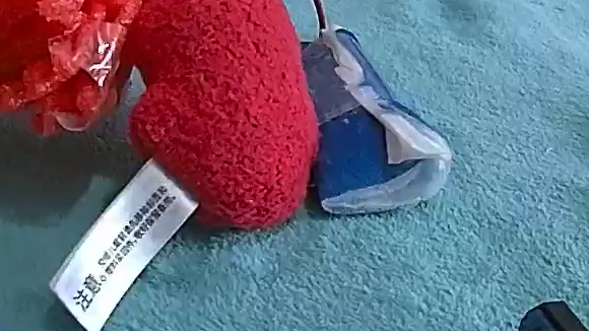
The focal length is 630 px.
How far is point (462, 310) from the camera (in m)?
0.12
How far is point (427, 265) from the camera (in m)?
0.13
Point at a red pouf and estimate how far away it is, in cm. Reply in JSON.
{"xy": [228, 120], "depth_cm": 12.5}
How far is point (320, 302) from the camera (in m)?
0.12
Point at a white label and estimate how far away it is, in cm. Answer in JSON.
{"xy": [149, 211], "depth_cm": 12.3}
